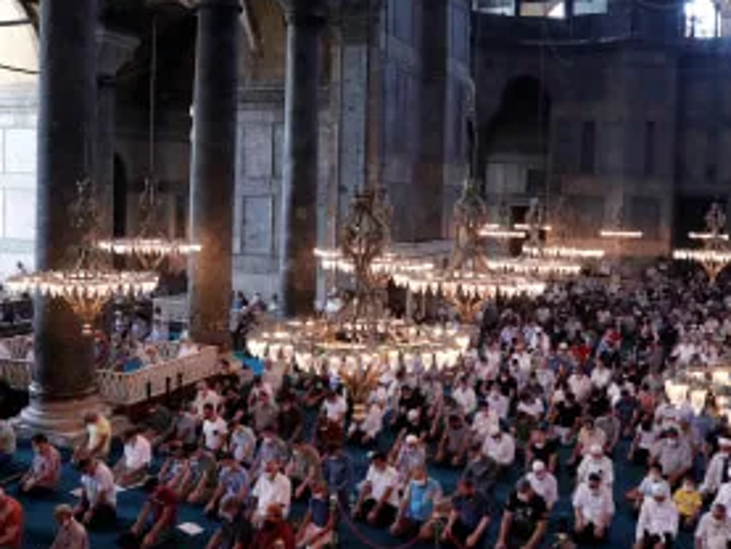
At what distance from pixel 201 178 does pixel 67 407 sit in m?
3.62

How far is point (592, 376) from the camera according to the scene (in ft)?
38.8

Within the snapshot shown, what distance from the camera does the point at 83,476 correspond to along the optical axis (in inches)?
310

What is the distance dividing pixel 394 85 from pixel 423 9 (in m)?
2.64

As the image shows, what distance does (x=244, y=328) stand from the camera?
14956mm

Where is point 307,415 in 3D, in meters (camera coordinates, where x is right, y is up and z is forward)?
(-0.75, -1.84, 11.76)

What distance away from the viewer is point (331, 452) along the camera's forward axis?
802cm

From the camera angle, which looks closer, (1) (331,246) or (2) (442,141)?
(1) (331,246)

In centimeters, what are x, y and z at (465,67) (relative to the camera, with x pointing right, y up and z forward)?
(229, 470, 2042)

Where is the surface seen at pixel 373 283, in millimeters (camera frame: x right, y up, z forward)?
(56, -61, 5876)

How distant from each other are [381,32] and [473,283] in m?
8.79

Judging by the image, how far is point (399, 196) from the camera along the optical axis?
17.0 m

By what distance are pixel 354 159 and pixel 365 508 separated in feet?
29.0

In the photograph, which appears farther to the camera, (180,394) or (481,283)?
(180,394)

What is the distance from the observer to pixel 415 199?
1788cm

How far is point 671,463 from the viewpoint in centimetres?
883

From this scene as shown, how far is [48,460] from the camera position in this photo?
8.13 meters

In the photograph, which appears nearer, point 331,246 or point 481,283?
point 481,283

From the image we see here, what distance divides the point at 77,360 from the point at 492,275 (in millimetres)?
4290

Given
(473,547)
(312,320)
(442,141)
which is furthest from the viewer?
(442,141)

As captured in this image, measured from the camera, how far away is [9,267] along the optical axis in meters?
20.7

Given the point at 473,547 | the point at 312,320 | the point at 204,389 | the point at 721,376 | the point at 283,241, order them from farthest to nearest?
the point at 283,241 > the point at 204,389 > the point at 473,547 > the point at 312,320 > the point at 721,376

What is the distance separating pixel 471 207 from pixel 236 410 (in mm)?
3835
